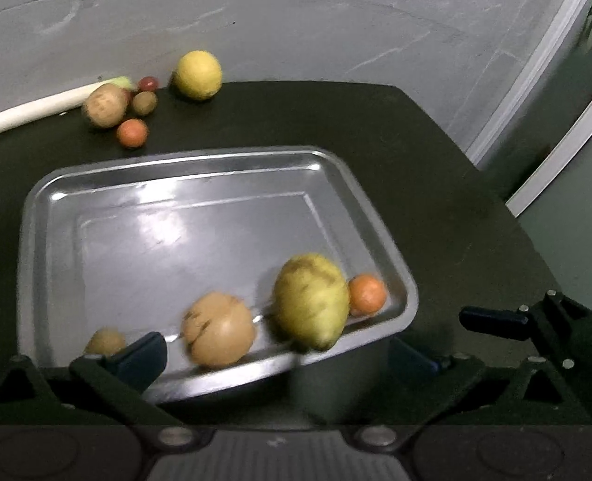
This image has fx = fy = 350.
Q: How do the surface at x=148, y=236 and the surface at x=135, y=315 compare, which is closer to the camera? Format: JSON
A: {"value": "surface at x=135, y=315"}
Q: Less than 20 inches from the camera: is that where the surface at x=492, y=147 is? Format: JSON
A: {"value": false}
Q: Would the surface at x=270, y=268 be more than 26 inches from the camera in this shot? Format: JSON
A: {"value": false}
